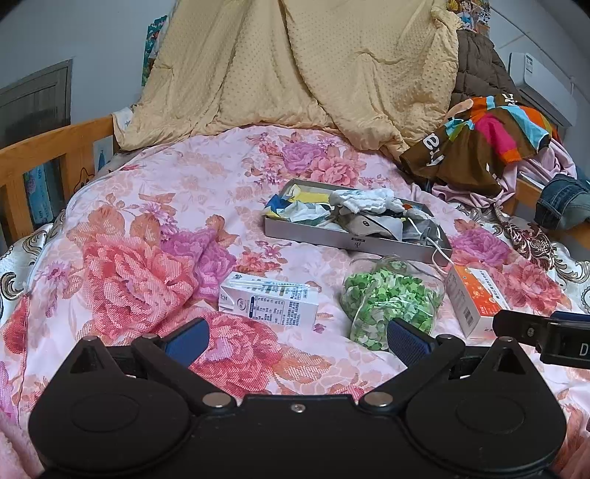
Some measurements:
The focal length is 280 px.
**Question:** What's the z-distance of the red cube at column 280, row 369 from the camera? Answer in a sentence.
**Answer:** I can't spot any red cube.

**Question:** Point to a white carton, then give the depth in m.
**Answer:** column 268, row 303, 0.301 meters

